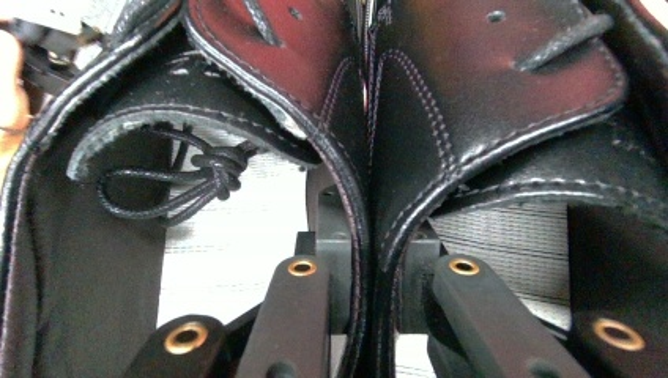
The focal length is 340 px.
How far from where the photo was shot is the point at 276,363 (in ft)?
0.170

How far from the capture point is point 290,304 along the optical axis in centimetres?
6.2

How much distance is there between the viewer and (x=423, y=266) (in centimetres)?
7.8

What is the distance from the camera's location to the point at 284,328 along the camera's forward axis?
0.057m

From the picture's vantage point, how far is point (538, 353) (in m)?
0.052

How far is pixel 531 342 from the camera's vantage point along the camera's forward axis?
5.4 centimetres

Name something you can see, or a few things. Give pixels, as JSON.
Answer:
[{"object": "knotted black lace", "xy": [208, 178]}, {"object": "shoes", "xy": [371, 158]}]
